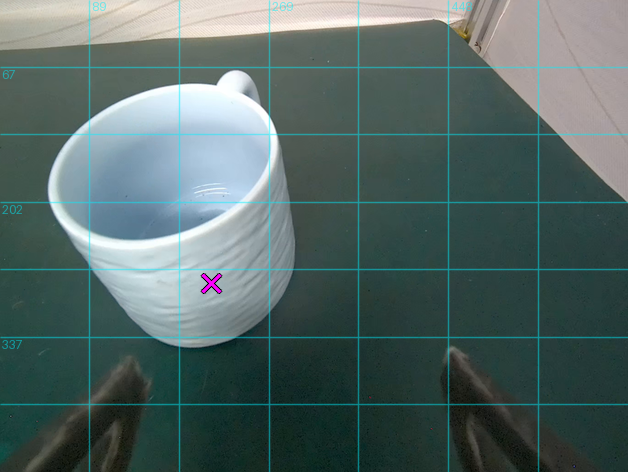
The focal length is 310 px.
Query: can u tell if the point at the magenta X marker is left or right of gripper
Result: Left
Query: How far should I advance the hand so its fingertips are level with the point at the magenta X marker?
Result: 0.041 meters
